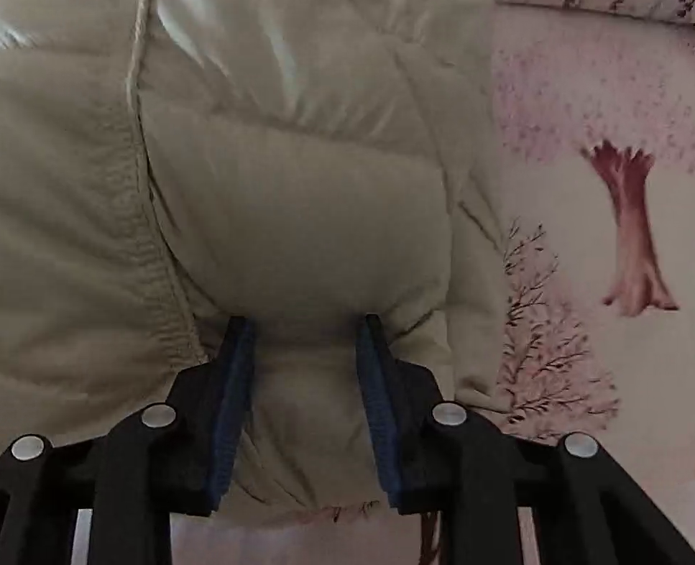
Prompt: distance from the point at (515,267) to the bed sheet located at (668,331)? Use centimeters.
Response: 7.9 cm

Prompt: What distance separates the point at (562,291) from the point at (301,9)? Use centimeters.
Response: 14.8 cm

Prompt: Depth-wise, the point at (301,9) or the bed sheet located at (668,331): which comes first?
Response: the point at (301,9)

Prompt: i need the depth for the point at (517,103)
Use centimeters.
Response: 22.3 cm

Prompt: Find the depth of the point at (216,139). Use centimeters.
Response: 9.4 cm

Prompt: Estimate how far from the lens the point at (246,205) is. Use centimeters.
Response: 10.0 cm

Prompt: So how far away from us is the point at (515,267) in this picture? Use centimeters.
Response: 18.0 cm

